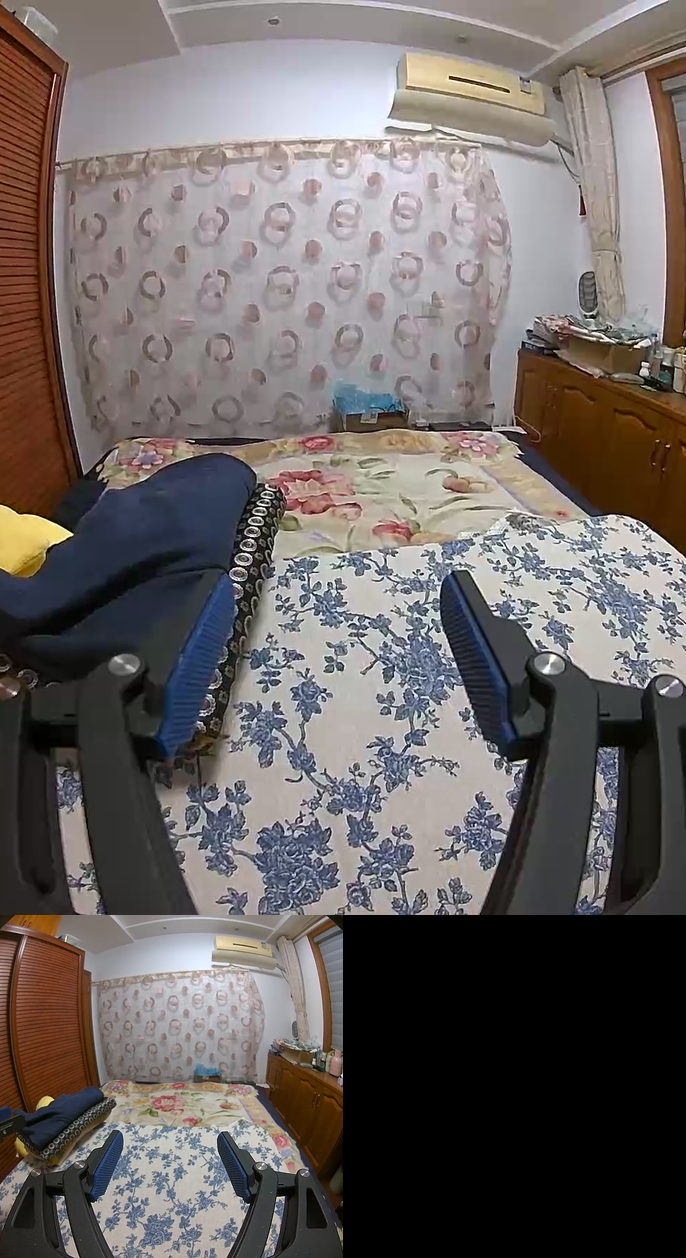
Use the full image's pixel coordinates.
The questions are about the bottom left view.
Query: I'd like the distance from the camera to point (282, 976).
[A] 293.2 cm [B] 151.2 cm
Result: [B] 151.2 cm
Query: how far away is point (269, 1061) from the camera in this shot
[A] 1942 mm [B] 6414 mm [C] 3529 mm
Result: [A] 1942 mm
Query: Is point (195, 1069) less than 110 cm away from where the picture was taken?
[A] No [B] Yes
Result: [A] No
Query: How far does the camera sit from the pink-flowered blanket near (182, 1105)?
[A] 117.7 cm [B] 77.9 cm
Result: [A] 117.7 cm
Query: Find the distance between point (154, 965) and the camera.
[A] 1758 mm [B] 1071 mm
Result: [A] 1758 mm
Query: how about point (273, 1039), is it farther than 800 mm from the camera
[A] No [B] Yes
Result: [B] Yes
